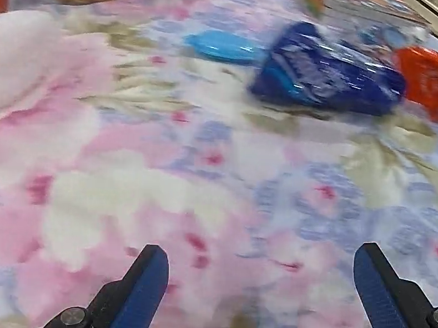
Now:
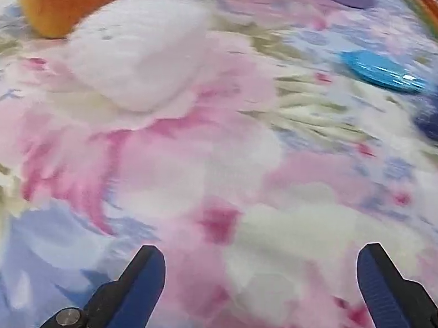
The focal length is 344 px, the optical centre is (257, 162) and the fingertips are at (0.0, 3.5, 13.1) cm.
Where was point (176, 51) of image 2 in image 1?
[20, 56]
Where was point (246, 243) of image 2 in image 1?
[58, 202]
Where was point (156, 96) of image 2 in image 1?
[8, 94]
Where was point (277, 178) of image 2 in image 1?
[91, 149]
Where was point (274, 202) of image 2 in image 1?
[85, 168]
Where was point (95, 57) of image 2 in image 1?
out of view
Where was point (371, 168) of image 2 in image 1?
[182, 133]
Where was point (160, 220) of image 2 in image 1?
[1, 189]
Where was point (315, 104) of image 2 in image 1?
[146, 83]
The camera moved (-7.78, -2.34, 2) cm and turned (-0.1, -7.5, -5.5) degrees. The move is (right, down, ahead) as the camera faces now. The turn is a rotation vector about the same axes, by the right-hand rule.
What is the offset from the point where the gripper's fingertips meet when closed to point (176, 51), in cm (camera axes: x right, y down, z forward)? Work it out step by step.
In image 1: (20, 56)
Lens distortion: too large to triangulate
Depth ≈ 17.3 cm
Right of the camera ≈ -4.3 cm
Down from the camera ≈ -5.9 cm
Offset = (right, down, depth) − fingertips = (-4.3, -5.9, 17.3) − (0.0, 3.5, 13.1) = (-4.3, -9.4, 4.2) cm
Between the fingers? no
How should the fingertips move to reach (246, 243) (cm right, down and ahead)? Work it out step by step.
In image 1: (58, 202)
Lens distortion: too large to triangulate
Depth ≈ 14.6 cm
Right of the camera = (x − centre x) × depth ÷ focal length = (246 − 257) × 14.6 ÷ 344 = -0.5 cm
Down from the camera = (y − centre y) × depth ÷ focal length = (243 − 162) × 14.6 ÷ 344 = 3.4 cm
Offset = (right, down, depth) − fingertips = (-0.5, 3.4, 14.6) − (0.0, 3.5, 13.1) = (-0.5, -0.1, 1.5) cm
Between the fingers? maybe
